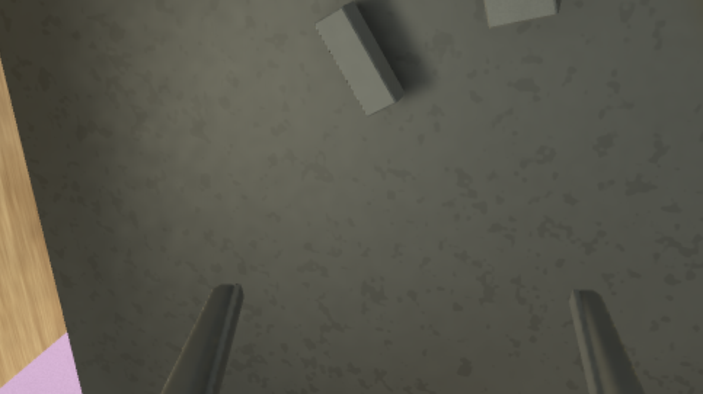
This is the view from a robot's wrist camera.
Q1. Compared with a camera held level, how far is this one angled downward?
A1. 58 deg.

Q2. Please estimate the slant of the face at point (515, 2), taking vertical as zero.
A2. 90 deg.

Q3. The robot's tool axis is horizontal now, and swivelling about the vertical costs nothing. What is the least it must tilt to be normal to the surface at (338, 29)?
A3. 90 deg.

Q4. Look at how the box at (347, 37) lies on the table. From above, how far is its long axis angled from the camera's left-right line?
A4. 58 deg.

